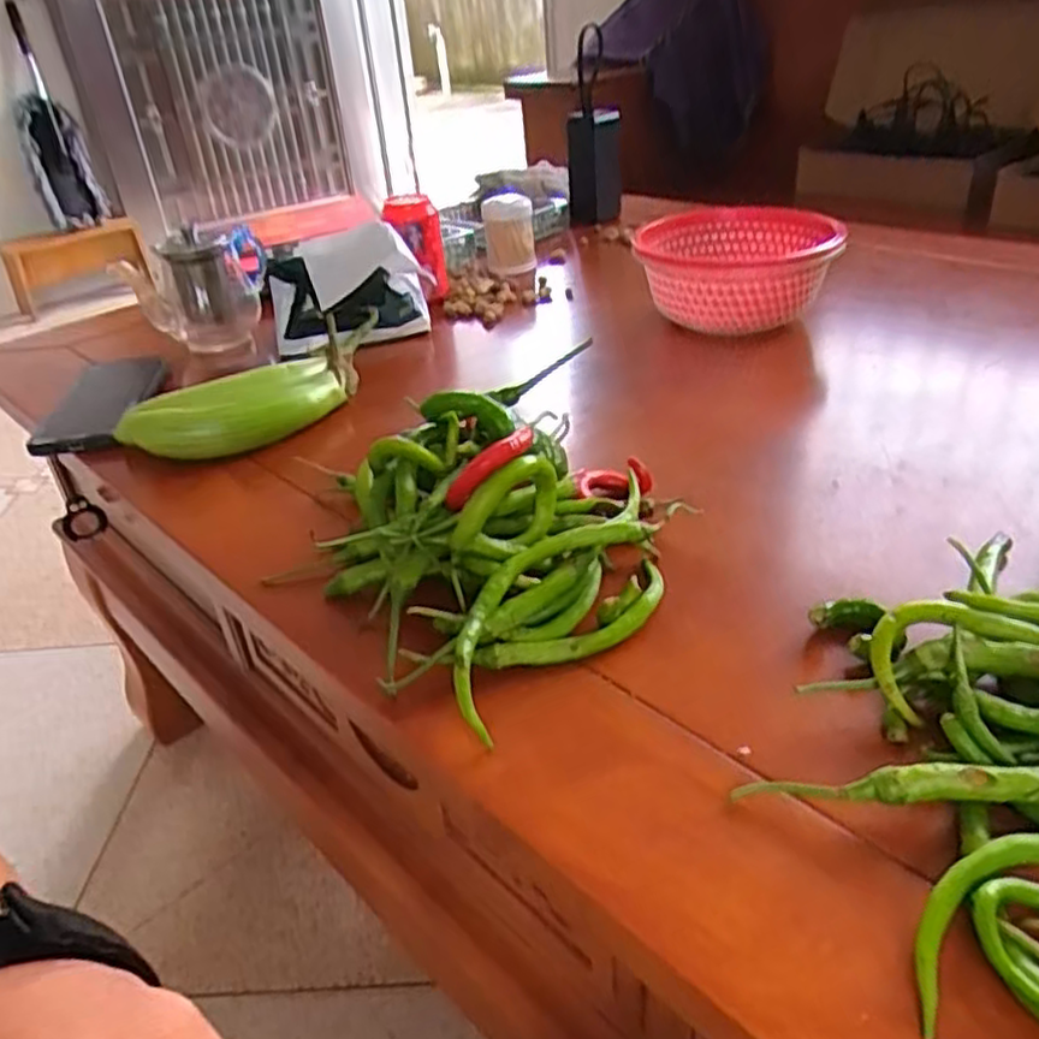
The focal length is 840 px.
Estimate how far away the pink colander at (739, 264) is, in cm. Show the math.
Edge pixels: (631, 246), (846, 246)
Real span: about 20.0 cm
Apparent span = 846 - 631 = 215 px
Distance from the camera = focal length * real span / apparent span = 840 * 20.0 / 215 = 78.1 cm
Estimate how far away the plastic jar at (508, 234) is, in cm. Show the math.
Edge pixels: (504, 193), (515, 275)
Real span: about 9.6 cm
Apparent span = sqrt((515 - 504)^2 + (275 - 193)^2) = 83 px
Distance from the camera = focal length * real span / apparent span = 840 * 9.6 / 83 = 97.2 cm
